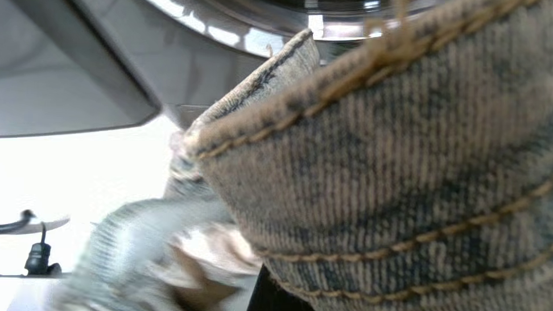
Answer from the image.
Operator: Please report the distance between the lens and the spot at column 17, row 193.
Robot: 811 millimetres.
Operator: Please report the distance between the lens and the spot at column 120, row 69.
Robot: 670 millimetres.
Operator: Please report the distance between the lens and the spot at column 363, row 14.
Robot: 417 millimetres.
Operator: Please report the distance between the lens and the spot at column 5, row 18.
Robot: 520 millimetres.
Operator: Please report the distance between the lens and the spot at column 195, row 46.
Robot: 507 millimetres.
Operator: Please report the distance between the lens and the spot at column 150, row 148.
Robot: 825 millimetres.
